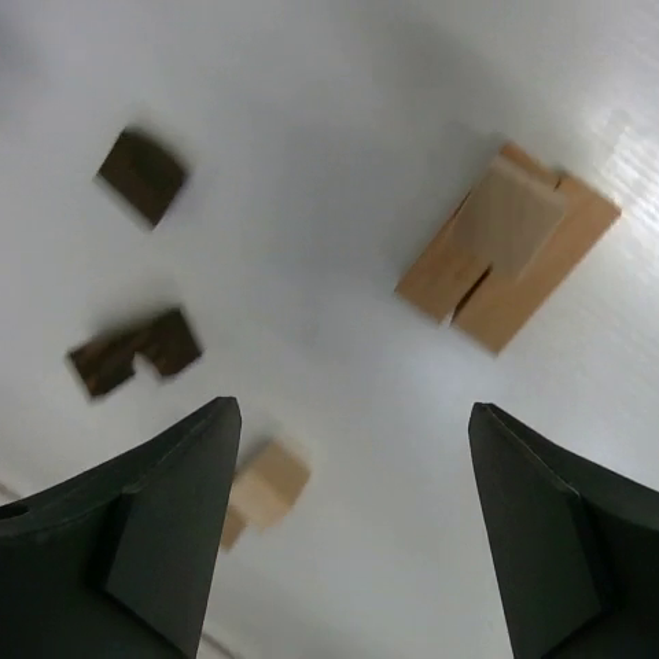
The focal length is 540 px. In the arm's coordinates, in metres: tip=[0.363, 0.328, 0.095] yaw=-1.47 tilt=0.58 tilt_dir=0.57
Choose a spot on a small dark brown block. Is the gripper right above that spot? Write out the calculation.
Small dark brown block: at (144, 172)
Going straight down, the gripper lands at: (417, 308)
Offset right in the image ≈ -0.121 m
Offset up in the image ≈ 0.059 m
Image right, in the arm's axes = (cos(yaw), sin(yaw)) = (cos(-1.47), sin(-1.47)) = (0.101, -0.995)
Image up, in the arm's axes = (-sin(yaw), cos(yaw)) = (0.995, 0.101)
Move = offset right · image right + offset up · image up = -0.121 · (0.101, -0.995) + 0.059 · (0.995, 0.101) = (0.046, 0.126) m
Target = tip + move = (0.363, 0.328) + (0.046, 0.126) = (0.409, 0.454) m
Distance to move = √(0.046² + 0.126²) = 0.134 m
Lined up (within 0.02 m)? 0.134 ≥ 0.02, so no
